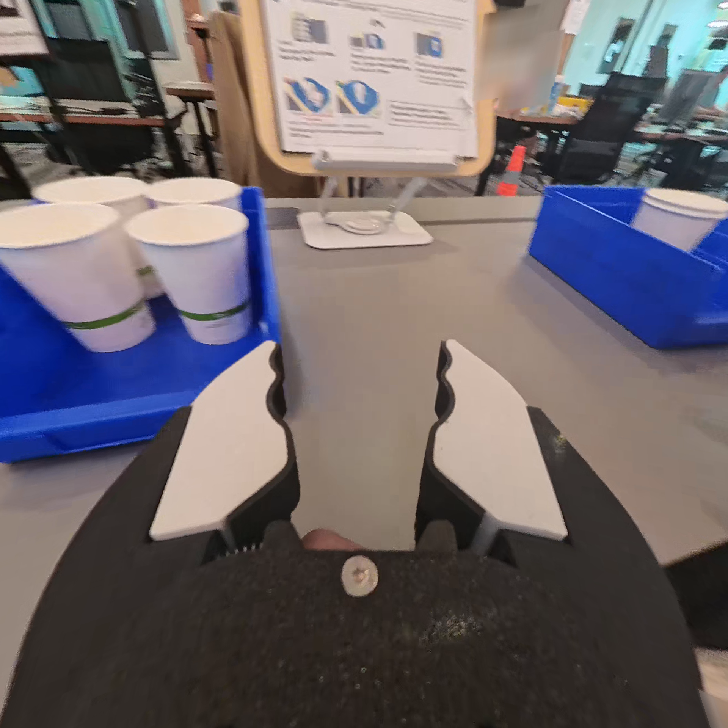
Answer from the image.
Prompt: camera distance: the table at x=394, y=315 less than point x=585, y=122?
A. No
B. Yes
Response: B.

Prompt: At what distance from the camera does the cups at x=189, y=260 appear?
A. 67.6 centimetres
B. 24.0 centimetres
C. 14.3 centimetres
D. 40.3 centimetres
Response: B.

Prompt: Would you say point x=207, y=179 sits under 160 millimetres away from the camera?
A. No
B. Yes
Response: A.

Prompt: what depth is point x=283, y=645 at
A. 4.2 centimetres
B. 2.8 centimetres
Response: A.

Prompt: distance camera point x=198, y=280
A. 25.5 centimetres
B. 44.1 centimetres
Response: A.

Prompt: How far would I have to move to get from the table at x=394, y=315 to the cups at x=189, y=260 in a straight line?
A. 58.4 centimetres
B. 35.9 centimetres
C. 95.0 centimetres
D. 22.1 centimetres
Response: D.

